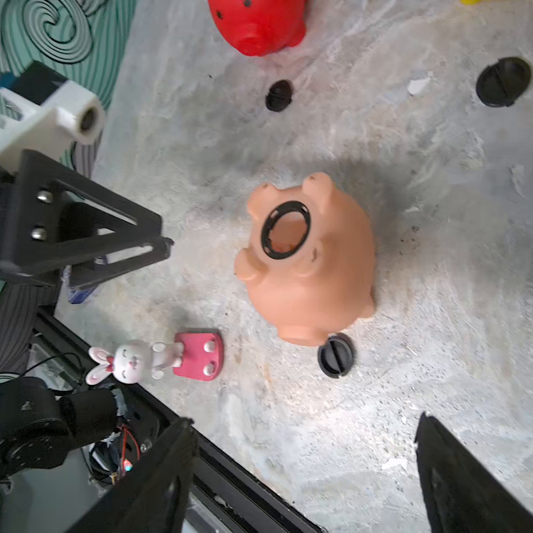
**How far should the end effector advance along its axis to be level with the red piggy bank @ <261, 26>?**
approximately 31.6 centimeters

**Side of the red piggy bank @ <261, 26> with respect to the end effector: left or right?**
left

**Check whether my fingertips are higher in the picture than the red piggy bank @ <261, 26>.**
no

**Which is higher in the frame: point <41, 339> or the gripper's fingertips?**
point <41, 339>

